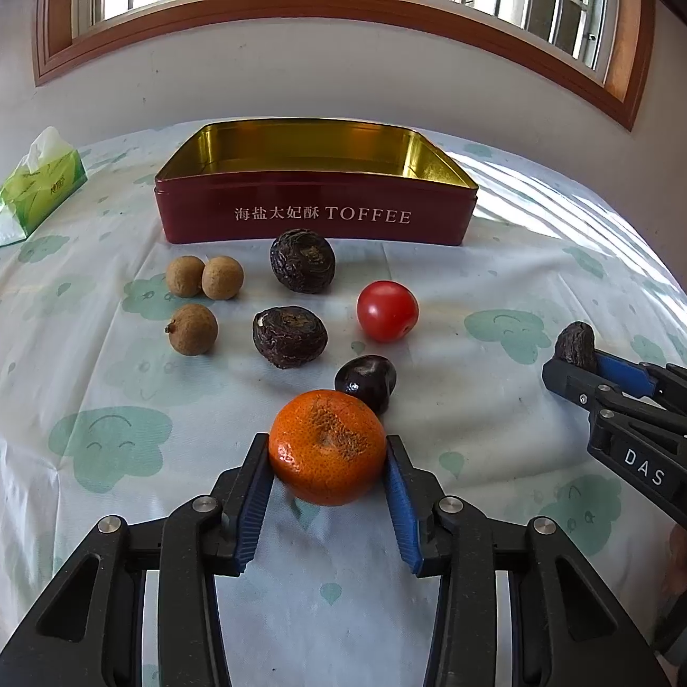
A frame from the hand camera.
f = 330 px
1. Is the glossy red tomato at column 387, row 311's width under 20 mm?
No
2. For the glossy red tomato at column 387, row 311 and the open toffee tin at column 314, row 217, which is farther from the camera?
The open toffee tin, by depth.
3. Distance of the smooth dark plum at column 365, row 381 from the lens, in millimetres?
Estimated at 129 mm.
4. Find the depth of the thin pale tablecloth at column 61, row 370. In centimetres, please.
The thin pale tablecloth at column 61, row 370 sits about 13.9 cm away.
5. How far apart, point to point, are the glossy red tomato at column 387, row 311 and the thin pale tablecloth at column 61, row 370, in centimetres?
They're about 18.2 cm apart.
